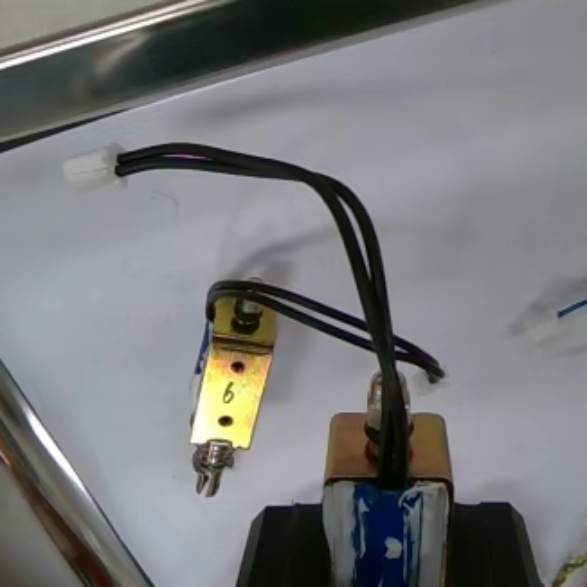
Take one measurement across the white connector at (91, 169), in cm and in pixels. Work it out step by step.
Real span: about 1.1 cm
Endpoints: (63, 175), (116, 165)
Span in the image = sqrt((116 - 63)^2 + (175 - 165)^2) = 54 px
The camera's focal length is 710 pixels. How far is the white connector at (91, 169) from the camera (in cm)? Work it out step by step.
Distance from the camera = focal length * real span / span in the image = 710 * 1.1 / 54 = 14.5 cm
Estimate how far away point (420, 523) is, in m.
0.093
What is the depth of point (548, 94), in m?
0.147
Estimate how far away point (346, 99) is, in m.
0.142
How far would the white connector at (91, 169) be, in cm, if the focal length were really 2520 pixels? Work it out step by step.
Distance from the camera = focal length * real span / span in the image = 2520 * 1.1 / 54 = 51.3 cm
